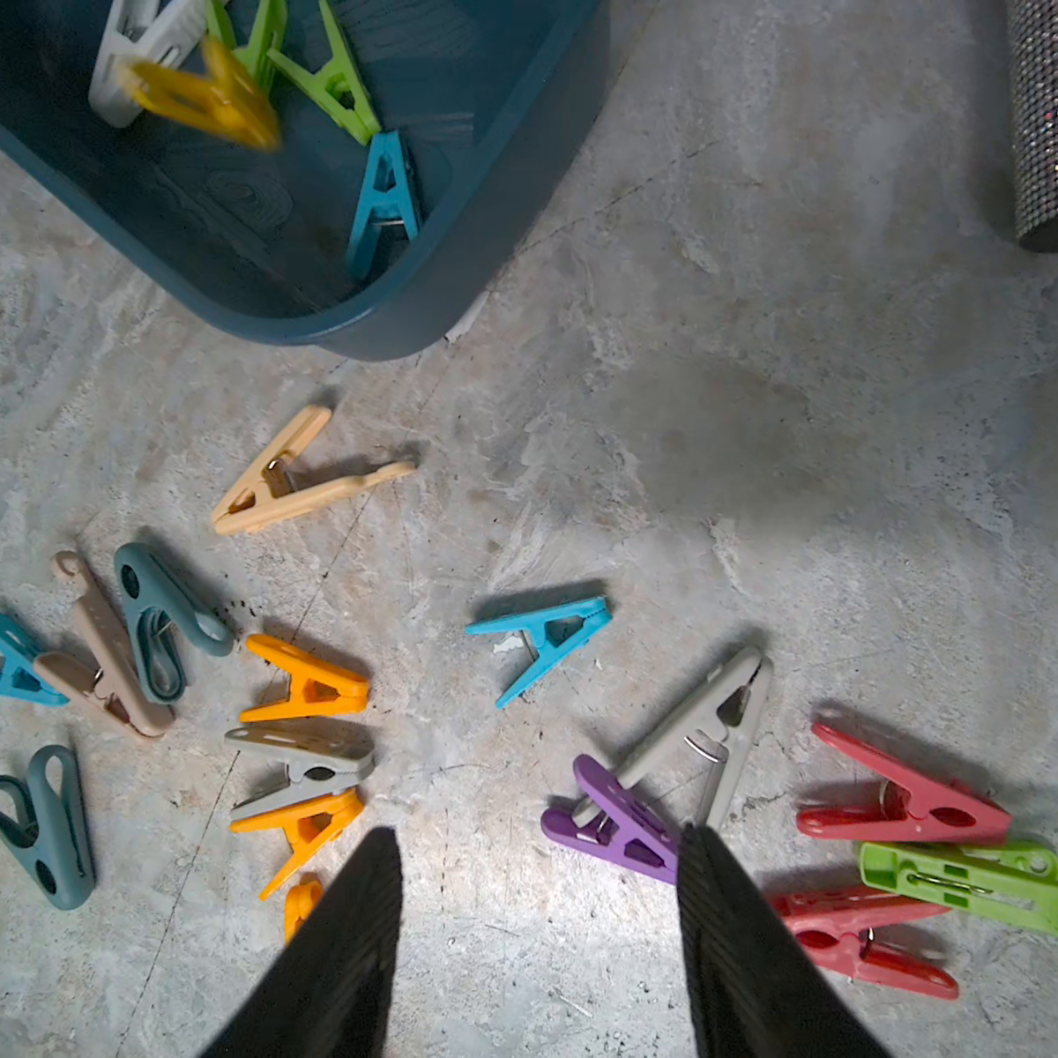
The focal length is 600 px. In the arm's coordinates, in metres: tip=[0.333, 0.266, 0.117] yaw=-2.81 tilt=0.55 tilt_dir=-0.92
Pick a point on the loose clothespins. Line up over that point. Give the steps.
Loose clothespins: at (541, 641)
Where the gripper would land: (585, 701)
Gap right in the image: about -0.013 m
Gap up in the image: about 0.019 m
Image right, in the arm's axes = (cos(yaw), sin(yaw)) = (cos(-2.81), sin(-2.81)) = (-0.946, -0.326)
Image up, in the arm's axes = (-sin(yaw), cos(yaw)) = (0.326, -0.946)
Move = gap right * image right + gap up * image up = -0.013 * (-0.946, -0.326) + 0.019 * (0.326, -0.946) = (0.018, -0.014) m
Target = tip + move = (0.333, 0.266) + (0.018, -0.014) = (0.351, 0.252) m
Distance to move = sqrt(0.018^2 + (-0.014)^2) = 0.023 m
Lined up before moving (within 0.02 m)? 0.023 >= 0.02, so no
